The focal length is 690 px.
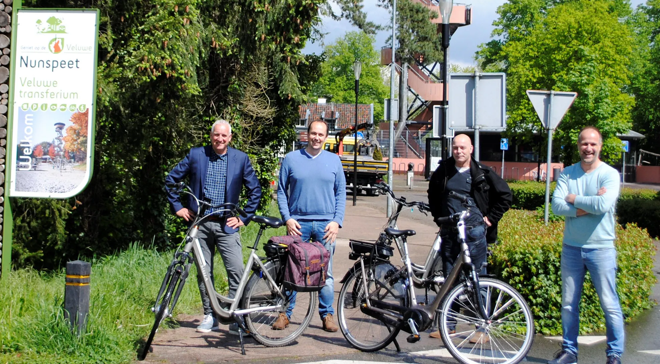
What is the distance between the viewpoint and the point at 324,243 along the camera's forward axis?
6318 mm

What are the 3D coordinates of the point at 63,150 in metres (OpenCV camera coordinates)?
(-2.82, -0.33, 7.27)

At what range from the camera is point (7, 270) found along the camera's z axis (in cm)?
713

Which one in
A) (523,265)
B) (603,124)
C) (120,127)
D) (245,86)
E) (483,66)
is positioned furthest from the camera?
(483,66)

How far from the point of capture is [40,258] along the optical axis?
9.60m

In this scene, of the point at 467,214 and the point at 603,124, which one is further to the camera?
the point at 603,124

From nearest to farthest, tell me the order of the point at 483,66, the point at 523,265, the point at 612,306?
1. the point at 612,306
2. the point at 523,265
3. the point at 483,66

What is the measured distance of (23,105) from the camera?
7.18 metres

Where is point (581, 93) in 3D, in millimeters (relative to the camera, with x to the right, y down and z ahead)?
(12117, -4263, 33278)

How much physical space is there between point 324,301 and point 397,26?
27812 millimetres

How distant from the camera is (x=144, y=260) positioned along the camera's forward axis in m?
8.77

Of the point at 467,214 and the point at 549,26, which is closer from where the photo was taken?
the point at 467,214

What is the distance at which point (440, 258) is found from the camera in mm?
6977

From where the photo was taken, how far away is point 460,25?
4939cm

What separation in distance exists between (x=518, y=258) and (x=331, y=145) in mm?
27783

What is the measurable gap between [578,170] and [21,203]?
268 inches

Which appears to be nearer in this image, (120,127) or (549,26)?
(120,127)

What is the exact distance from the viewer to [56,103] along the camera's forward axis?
23.6 feet

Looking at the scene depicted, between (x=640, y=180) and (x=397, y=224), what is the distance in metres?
45.5

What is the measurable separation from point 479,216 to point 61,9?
15.7ft

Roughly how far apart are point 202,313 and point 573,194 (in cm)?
393

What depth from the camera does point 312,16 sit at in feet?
35.2

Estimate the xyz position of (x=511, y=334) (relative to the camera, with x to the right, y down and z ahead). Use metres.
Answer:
(1.45, 1.22, 5.48)
